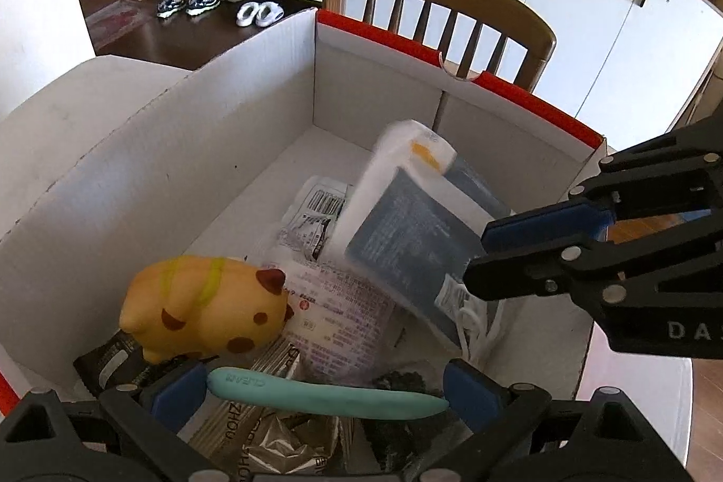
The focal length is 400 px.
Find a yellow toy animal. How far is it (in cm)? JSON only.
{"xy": [208, 308], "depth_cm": 15.8}
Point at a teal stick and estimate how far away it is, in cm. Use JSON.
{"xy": [329, 398], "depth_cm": 14.6}
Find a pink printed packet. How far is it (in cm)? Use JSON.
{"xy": [340, 319], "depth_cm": 18.9}
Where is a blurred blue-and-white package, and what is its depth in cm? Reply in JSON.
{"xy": [414, 235], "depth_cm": 18.5}
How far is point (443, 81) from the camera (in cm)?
21.6
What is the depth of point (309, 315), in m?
0.189
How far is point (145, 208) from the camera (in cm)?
19.6
